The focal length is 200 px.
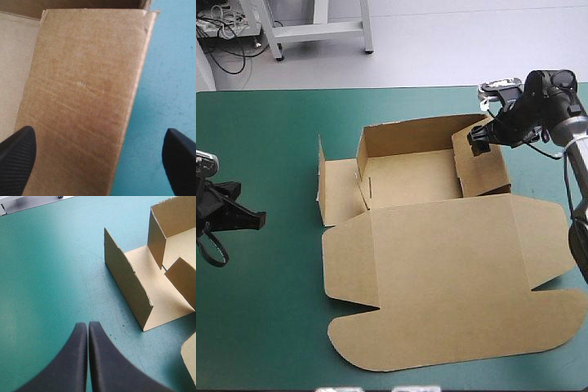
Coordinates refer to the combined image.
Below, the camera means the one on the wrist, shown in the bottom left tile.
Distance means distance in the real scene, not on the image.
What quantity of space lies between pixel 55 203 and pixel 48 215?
0.166 feet

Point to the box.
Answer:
(148, 290)

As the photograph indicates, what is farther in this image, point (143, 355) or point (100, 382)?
point (143, 355)

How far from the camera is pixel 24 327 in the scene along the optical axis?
0.39 meters

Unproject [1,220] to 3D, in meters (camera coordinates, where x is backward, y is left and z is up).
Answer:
(-0.548, 0.270, 0.207)

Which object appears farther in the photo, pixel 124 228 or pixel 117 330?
pixel 124 228

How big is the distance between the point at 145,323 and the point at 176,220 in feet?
0.78

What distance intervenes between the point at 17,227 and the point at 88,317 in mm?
332

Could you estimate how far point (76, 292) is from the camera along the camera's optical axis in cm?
41.8

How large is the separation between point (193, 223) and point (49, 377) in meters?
0.49

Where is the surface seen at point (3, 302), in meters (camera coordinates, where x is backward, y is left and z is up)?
(-0.419, 0.199, -0.019)

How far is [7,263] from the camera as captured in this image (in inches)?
18.54

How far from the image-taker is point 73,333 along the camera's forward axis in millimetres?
101

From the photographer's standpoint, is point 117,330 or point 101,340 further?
point 117,330

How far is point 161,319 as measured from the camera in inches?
14.81

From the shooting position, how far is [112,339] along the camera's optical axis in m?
0.37

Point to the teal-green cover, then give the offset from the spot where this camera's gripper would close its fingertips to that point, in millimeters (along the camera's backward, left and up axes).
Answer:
[29, 277], offset (-325, 147, 63)

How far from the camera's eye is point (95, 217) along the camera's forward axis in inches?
20.67

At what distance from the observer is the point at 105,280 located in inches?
16.84
